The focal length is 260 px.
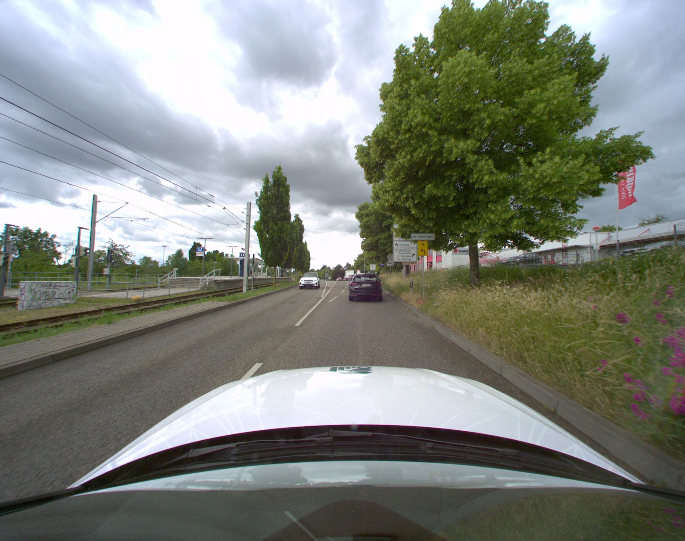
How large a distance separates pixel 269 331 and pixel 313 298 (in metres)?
8.07

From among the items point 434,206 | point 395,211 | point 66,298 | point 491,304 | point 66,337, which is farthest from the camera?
point 66,298

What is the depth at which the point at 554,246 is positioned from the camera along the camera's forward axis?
46.9 metres

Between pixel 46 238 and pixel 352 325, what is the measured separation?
285 feet

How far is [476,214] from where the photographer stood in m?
9.64

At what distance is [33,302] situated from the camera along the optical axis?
11.9 meters

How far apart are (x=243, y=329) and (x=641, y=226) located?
52.4 m

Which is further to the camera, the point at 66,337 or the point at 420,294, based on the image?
the point at 420,294

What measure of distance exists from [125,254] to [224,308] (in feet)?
221

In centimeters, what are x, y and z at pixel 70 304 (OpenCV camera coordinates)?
(-1475, 186, 1368)

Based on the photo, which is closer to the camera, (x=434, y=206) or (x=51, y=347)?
(x=51, y=347)

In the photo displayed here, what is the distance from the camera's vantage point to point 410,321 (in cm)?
772

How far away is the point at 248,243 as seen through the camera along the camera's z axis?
2188cm

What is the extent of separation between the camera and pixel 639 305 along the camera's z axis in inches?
145

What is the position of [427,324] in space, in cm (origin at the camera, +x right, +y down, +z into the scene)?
(231, 157, 739)

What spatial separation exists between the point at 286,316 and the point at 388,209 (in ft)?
19.0

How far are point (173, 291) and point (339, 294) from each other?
13348mm

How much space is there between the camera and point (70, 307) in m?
12.5

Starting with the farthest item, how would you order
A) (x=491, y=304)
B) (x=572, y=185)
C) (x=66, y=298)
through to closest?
1. (x=66, y=298)
2. (x=572, y=185)
3. (x=491, y=304)

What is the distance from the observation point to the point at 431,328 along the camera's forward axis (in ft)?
22.6

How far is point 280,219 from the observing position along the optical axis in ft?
82.5

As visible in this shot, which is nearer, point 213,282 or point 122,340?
point 122,340

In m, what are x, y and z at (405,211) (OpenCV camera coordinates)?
(2.40, -2.38, 10.68)
